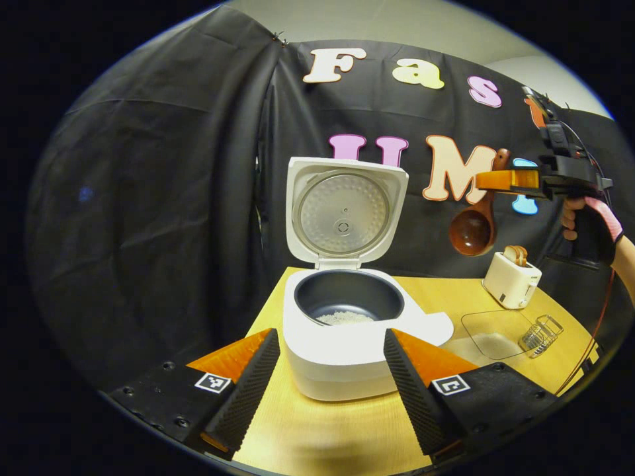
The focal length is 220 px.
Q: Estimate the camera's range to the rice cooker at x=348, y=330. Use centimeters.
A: Somewhere near 21.6 cm.
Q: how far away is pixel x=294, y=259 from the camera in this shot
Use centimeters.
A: The depth is 84.8 cm.
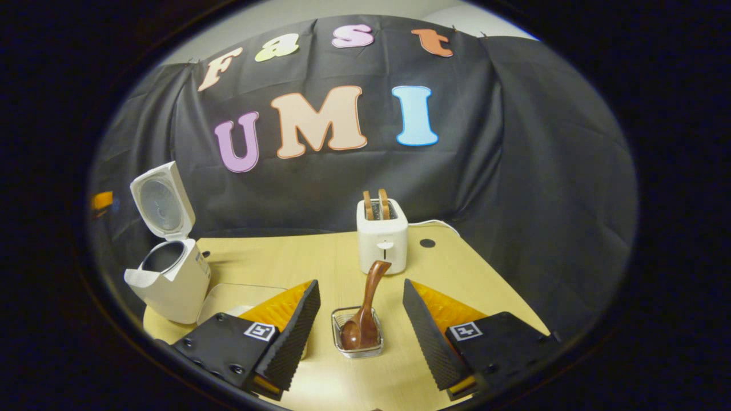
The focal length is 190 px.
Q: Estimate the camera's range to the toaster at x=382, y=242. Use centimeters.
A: Somewhere near 41.4 cm.
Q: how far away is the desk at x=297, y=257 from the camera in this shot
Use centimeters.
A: The depth is 55.3 cm.
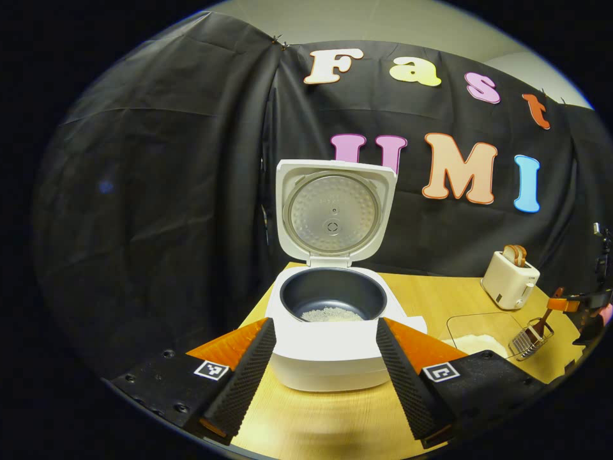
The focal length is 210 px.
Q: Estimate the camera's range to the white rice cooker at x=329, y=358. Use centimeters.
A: Somewhere near 17.4 cm.
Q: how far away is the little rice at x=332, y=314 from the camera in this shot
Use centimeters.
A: The depth is 41.2 cm.
